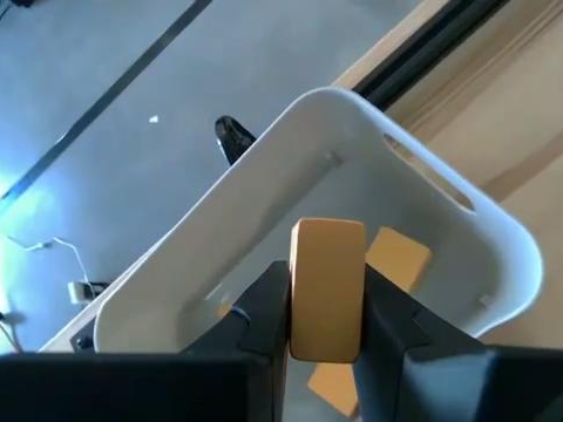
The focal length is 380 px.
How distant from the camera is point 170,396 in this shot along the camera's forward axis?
36 millimetres

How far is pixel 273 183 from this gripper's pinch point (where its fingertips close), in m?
0.136

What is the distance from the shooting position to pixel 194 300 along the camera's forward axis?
27.1 cm

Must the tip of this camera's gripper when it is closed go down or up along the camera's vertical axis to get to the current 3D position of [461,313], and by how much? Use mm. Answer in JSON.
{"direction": "down", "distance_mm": 39}

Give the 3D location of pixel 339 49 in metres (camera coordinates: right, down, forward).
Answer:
(0.194, -0.540, 1.273)

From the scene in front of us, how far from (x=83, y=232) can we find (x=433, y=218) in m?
1.605

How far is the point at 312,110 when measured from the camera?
20.7 cm

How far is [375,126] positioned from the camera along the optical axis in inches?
7.66

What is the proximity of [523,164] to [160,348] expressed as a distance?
10.05 inches

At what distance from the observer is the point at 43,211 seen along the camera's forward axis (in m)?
1.687

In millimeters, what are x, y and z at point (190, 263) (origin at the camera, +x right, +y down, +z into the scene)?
(-57, 33, 240)

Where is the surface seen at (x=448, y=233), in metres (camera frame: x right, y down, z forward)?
(0.100, 0.014, 0.227)

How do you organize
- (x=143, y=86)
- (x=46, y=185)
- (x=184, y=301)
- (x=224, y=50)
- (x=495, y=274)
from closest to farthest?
1. (x=495, y=274)
2. (x=184, y=301)
3. (x=224, y=50)
4. (x=143, y=86)
5. (x=46, y=185)

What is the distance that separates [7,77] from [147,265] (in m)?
2.449

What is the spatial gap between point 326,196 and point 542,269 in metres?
0.144

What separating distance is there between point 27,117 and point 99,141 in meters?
0.574

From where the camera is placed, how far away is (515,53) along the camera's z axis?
239 mm

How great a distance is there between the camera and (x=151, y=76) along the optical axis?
63.14 inches

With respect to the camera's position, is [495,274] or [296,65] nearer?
[495,274]

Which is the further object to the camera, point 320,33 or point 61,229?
point 61,229

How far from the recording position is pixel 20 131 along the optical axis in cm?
189.6

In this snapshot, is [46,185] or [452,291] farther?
[46,185]

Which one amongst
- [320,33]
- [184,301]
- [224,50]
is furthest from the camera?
[224,50]

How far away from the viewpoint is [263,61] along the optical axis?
4.545 ft

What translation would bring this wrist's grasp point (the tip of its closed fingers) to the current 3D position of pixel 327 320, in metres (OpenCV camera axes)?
(0.000, 0.003, -0.028)

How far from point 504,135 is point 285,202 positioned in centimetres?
14.3

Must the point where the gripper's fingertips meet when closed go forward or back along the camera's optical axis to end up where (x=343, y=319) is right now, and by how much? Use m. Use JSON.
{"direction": "back", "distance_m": 0.028}
